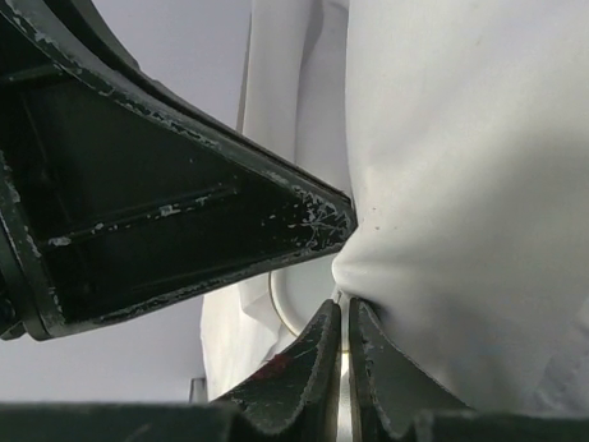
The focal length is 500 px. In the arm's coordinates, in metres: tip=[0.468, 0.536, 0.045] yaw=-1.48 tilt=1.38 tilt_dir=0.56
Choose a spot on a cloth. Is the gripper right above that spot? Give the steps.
Cloth: at (552, 99)
Spot straight below the gripper: (345, 304)
Gap right in the picture ≈ 0.081 m
Gap up in the picture ≈ 0.031 m
Picture right, in the arm's axes = (cos(yaw), sin(yaw)) = (cos(-1.48), sin(-1.48)) = (0.091, -0.996)
Picture up, in the arm's axes = (-sin(yaw), cos(yaw)) = (0.996, 0.091)
Move = gap right × picture right + gap up × picture up = 0.081 × (0.091, -0.996) + 0.031 × (0.996, 0.091) = (0.038, -0.078) m
Target = tip + move = (0.468, 0.536) + (0.038, -0.078) = (0.506, 0.458) m
Distance to move = √(0.038² + (-0.078)²) = 0.087 m
Lined up (within 0.02 m)? 0.087 ≥ 0.02, so no
